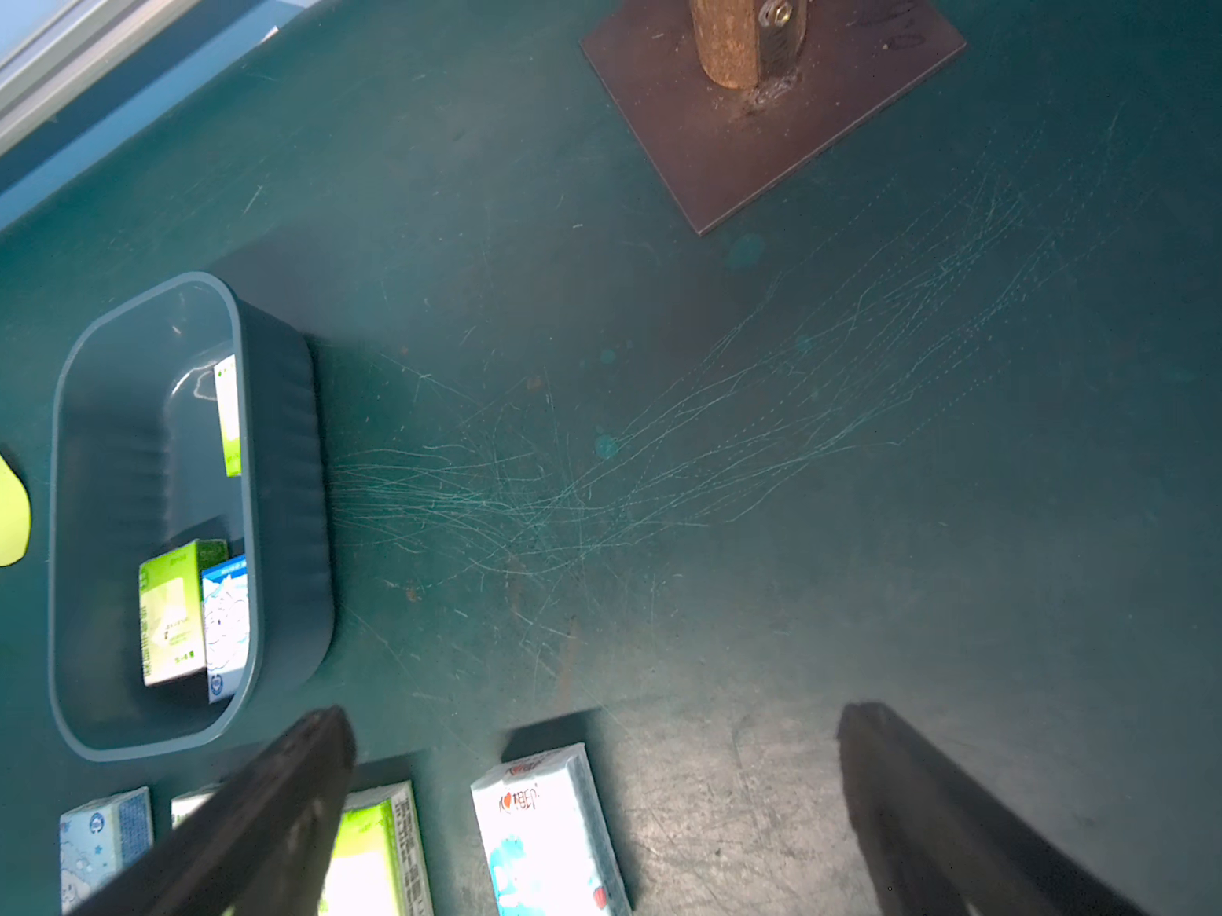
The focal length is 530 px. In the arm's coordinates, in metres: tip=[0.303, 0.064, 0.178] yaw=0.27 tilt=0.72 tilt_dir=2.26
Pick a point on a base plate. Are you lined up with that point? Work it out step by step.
Base plate: pixel (722, 139)
Going straight down, the gripper lands at: (705, 631)
Offset right in the picture: about 0.017 m
Offset up in the picture: about 0.239 m
Picture right, in the arm's axes = (cos(yaw), sin(yaw)) = (cos(0.27), sin(0.27)) = (0.964, 0.267)
Picture up, in the arm's axes = (-sin(yaw), cos(yaw)) = (-0.267, 0.964)
Move = offset right * picture right + offset up * picture up = 0.017 * (0.964, 0.267) + 0.239 * (-0.267, 0.964) = (-0.047, 0.235) m
Target = tip + move = (0.303, 0.064) + (-0.047, 0.235) = (0.256, 0.299) m
Length of the move = sqrt((-0.047)^2 + 0.235^2) = 0.240 m
Lined up (within 0.02 m)? 0.240 >= 0.02, so no
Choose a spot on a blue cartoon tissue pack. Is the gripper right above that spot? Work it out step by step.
Blue cartoon tissue pack: pixel (555, 872)
Going straight down, the gripper lands at: (705, 631)
Offset right in the picture: about -0.066 m
Offset up in the picture: about -0.097 m
Picture right, in the arm's axes = (cos(yaw), sin(yaw)) = (cos(0.27), sin(0.27)) = (0.964, 0.267)
Picture up, in the arm's axes = (-sin(yaw), cos(yaw)) = (-0.267, 0.964)
Move = offset right * picture right + offset up * picture up = -0.066 * (0.964, 0.267) + (-0.097) * (-0.267, 0.964) = (-0.038, -0.111) m
Target = tip + move = (0.303, 0.064) + (-0.038, -0.111) = (0.265, -0.047) m
Length of the move = sqrt((-0.038)^2 + (-0.111)^2) = 0.117 m
Lined up (within 0.02 m)? 0.117 >= 0.02, so no
